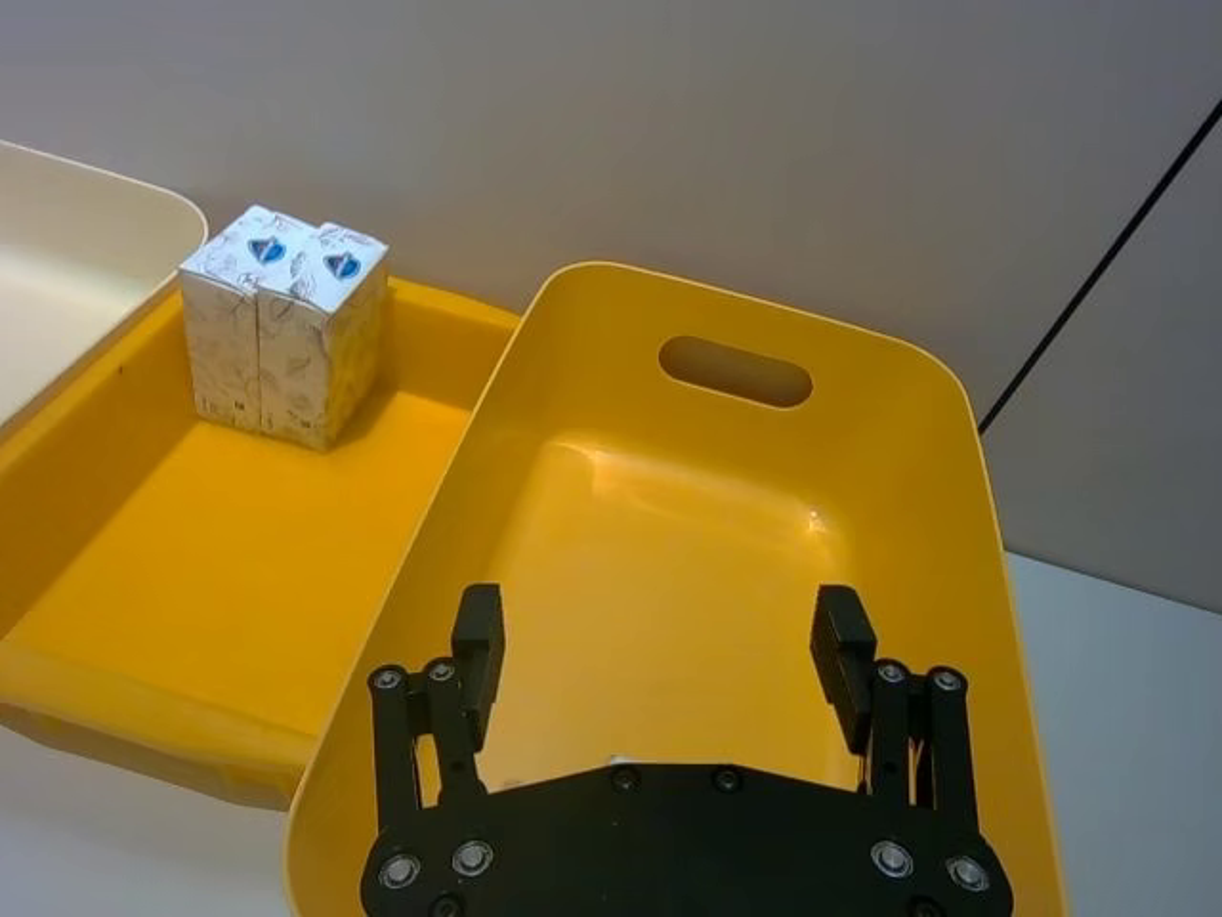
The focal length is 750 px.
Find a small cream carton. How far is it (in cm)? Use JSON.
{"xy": [319, 304], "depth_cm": 32.6}
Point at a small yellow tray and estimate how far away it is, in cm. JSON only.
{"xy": [197, 572], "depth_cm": 34.1}
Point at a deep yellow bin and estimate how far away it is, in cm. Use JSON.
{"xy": [659, 520], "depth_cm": 41.2}
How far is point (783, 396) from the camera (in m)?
0.404
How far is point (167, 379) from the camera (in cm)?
35.8
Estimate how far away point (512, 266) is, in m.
0.388
